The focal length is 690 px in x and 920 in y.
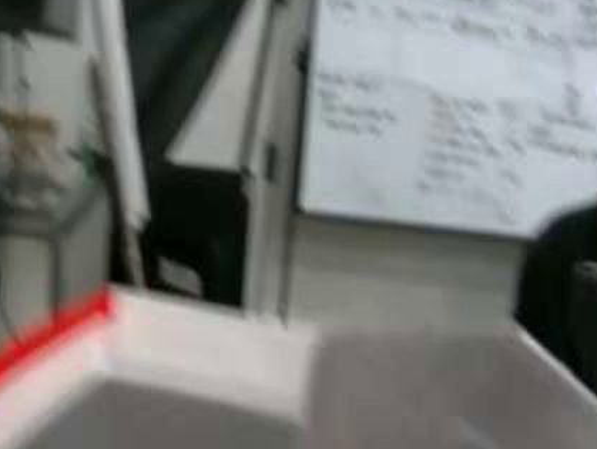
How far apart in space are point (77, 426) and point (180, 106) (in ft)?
3.123

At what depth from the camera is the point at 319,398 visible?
308 mm

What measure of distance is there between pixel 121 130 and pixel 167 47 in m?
0.135

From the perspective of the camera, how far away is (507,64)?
2436 millimetres

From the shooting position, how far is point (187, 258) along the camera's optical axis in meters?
2.592

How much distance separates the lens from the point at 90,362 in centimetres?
27.5

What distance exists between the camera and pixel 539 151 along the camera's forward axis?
249.4cm

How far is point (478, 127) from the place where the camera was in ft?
8.110

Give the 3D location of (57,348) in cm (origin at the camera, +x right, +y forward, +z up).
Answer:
(-9.6, 26.4, -3.7)

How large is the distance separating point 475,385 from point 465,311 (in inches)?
97.53

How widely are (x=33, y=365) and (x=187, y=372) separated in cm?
6.7

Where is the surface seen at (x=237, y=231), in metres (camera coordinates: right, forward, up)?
(-0.228, 2.486, -0.022)

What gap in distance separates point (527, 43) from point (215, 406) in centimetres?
233.5

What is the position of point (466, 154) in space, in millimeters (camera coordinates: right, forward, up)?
(575, 2486, 180)

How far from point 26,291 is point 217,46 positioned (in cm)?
79.1

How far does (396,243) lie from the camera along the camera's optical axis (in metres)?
2.678

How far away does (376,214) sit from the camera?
250.4cm

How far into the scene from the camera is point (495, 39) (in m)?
2.420
